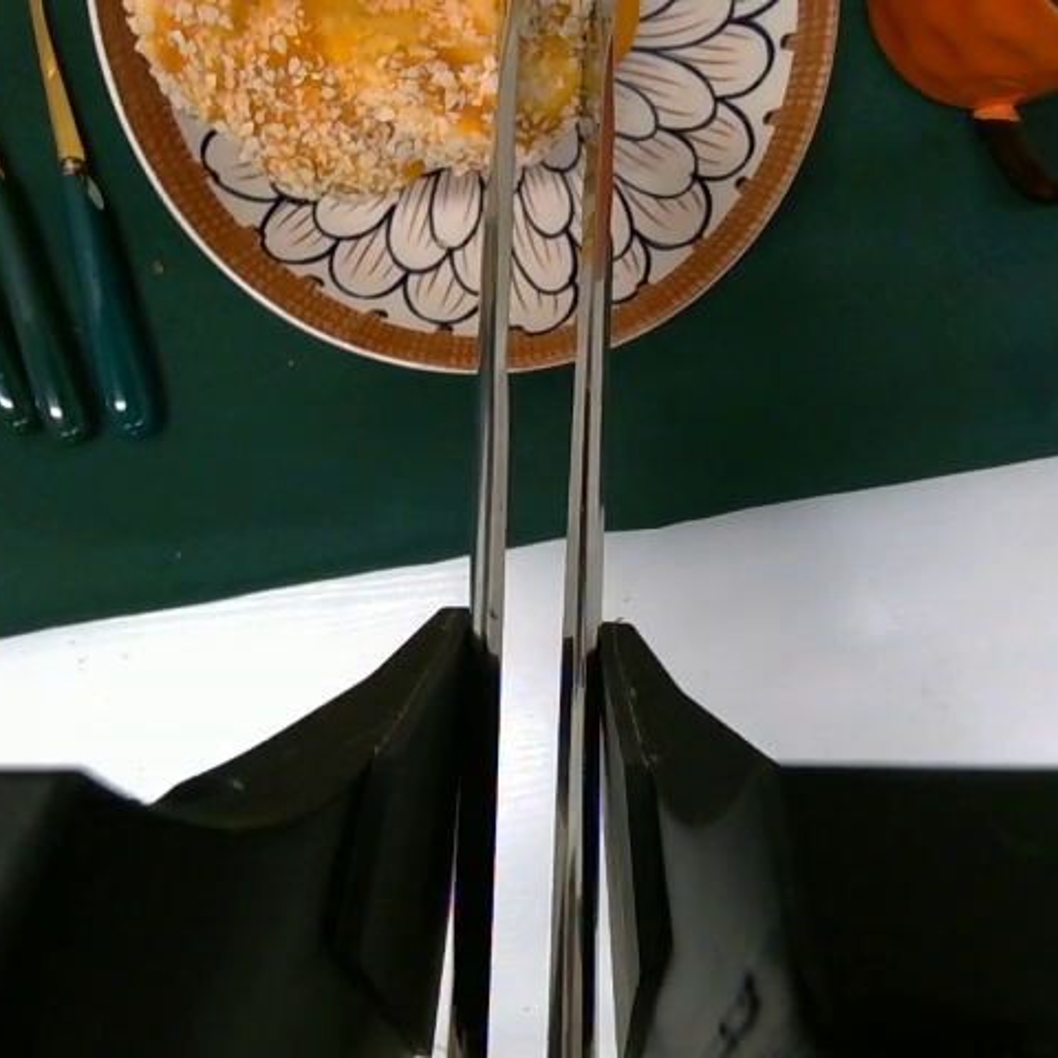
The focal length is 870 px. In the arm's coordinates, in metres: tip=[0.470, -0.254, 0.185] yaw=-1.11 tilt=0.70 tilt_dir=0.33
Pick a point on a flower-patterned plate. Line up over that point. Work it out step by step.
Flower-patterned plate: at (724, 78)
Going straight down, the gripper lands at: (508, 501)
Offset right in the picture ≈ 0.066 m
Offset up in the picture ≈ 0.133 m
Picture right, in the arm's axes = (cos(yaw), sin(yaw)) = (cos(-1.11), sin(-1.11)) = (0.445, -0.896)
Picture up, in the arm's axes = (-sin(yaw), cos(yaw)) = (0.896, 0.445)
Move = offset right × picture right + offset up × picture up = 0.066 × (0.445, -0.896) + 0.133 × (0.896, 0.445) = (0.149, 0.000) m
Target = tip + move = (0.470, -0.254) + (0.149, 0.000) = (0.619, -0.254) m
Length of the move = √(0.149² + 0.000²) = 0.149 m
Already lined up (within 0.02 m)? 0.149 ≥ 0.02, so no
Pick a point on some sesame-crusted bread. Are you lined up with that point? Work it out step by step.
Sesame-crusted bread: at (336, 67)
Going straight down, the gripper lands at: (508, 501)
Offset right in the picture ≈ -0.040 m
Offset up in the picture ≈ 0.113 m
Picture right, in the arm's axes = (cos(yaw), sin(yaw)) = (cos(-1.11), sin(-1.11)) = (0.445, -0.896)
Picture up, in the arm's axes = (-sin(yaw), cos(yaw)) = (0.896, 0.445)
Move = offset right × picture right + offset up × picture up = -0.040 × (0.445, -0.896) + 0.113 × (0.896, 0.445) = (0.083, 0.086) m
Target = tip + move = (0.470, -0.254) + (0.083, 0.086) = (0.553, -0.168) m
Length of the move = √(0.083² + 0.086²) = 0.120 m
Lined up (within 0.02 m)? 0.120 ≥ 0.02, so no
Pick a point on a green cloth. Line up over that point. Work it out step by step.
Green cloth: at (918, 325)
Going straight down, the gripper lands at: (508, 501)
Offset right in the picture ≈ 0.142 m
Offset up in the picture ≈ 0.060 m
Picture right, in the arm's axes = (cos(yaw), sin(yaw)) = (cos(-1.11), sin(-1.11)) = (0.445, -0.896)
Picture up, in the arm's axes = (-sin(yaw), cos(yaw)) = (0.896, 0.445)
Move = offset right × picture right + offset up × picture up = 0.142 × (0.445, -0.896) + 0.060 × (0.896, 0.445) = (0.117, -0.101) m
Target = tip + move = (0.470, -0.254) + (0.117, -0.101) = (0.587, -0.355) m
Length of the move = √(0.117² + (-0.101)²) = 0.155 m
Already lined up (within 0.02 m)? 0.155 ≥ 0.02, so no
